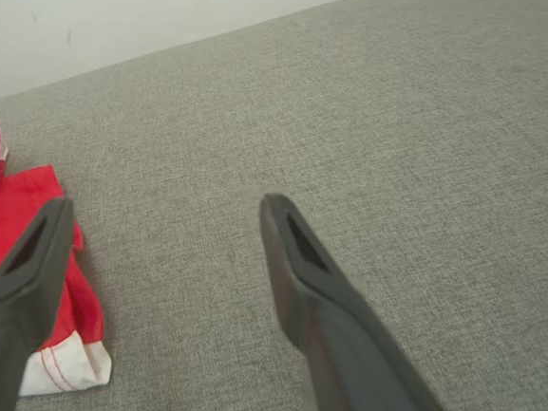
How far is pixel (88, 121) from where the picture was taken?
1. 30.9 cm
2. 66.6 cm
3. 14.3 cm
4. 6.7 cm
1
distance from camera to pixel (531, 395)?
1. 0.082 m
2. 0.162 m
2
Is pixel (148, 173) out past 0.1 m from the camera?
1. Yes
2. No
1
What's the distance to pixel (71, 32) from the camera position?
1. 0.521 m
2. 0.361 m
1
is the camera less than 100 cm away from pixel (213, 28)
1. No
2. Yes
2
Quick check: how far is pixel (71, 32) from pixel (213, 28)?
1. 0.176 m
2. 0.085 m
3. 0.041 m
1
